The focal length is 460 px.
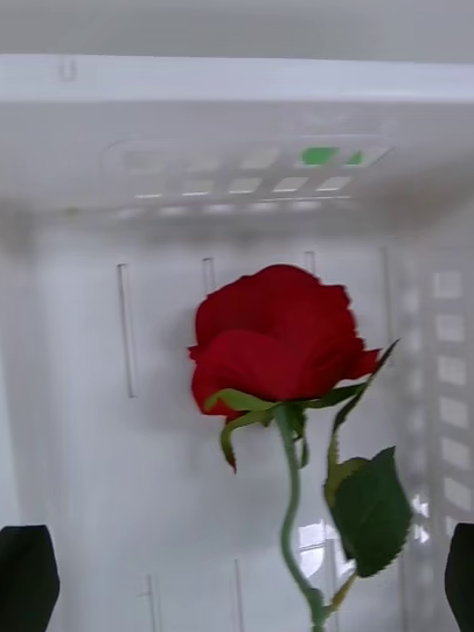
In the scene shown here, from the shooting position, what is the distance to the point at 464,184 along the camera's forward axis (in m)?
0.233

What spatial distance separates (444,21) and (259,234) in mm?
185

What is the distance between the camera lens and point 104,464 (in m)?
0.255

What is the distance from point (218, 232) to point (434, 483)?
0.205 m

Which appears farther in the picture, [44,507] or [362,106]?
[44,507]

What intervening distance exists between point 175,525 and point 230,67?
0.235 meters

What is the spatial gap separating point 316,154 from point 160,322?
0.398 feet

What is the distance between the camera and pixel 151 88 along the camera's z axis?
0.149 meters

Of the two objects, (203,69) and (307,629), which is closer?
(203,69)

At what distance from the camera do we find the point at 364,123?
0.178 m

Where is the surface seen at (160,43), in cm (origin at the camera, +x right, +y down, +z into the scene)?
(-4.3, -15.5, 25.8)

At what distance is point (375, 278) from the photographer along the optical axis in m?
0.280

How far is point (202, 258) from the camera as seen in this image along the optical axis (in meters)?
0.262

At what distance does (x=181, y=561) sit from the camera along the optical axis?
0.266 meters

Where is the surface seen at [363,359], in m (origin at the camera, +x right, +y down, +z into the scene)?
(0.062, 0.022, 0.226)

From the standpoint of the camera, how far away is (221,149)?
19.4 centimetres

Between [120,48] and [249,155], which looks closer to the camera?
[249,155]
